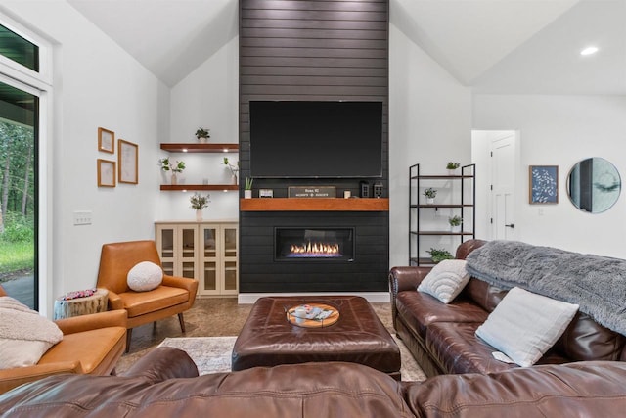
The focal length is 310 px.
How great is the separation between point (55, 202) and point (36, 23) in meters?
1.34

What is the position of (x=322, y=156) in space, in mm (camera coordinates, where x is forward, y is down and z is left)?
(3854, -654, -115)

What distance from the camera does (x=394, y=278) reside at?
2.85 meters

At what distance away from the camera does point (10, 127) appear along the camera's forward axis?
231 centimetres

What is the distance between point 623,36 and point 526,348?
3693 millimetres

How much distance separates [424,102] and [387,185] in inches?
54.6

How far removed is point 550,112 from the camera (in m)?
4.88

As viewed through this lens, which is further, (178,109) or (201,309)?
(178,109)

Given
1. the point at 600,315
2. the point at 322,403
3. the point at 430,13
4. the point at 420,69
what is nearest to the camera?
the point at 322,403

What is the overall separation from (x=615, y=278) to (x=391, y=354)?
1.14 meters

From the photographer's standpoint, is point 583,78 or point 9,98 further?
point 583,78

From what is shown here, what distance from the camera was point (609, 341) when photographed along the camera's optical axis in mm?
1433

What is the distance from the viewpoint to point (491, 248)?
2.43 metres

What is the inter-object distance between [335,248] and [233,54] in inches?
121

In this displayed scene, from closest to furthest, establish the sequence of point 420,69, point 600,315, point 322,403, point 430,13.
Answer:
1. point 322,403
2. point 600,315
3. point 430,13
4. point 420,69

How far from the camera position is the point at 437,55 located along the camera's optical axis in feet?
13.6

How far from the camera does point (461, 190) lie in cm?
434

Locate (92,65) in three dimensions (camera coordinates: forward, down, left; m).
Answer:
(2.88, -1.33, 2.04)

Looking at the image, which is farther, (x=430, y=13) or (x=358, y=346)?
(x=430, y=13)

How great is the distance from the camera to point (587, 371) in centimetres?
57

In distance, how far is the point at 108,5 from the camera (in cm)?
280

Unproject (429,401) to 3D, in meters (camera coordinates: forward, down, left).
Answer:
(0.52, 0.32, -0.20)

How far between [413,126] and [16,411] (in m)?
4.54
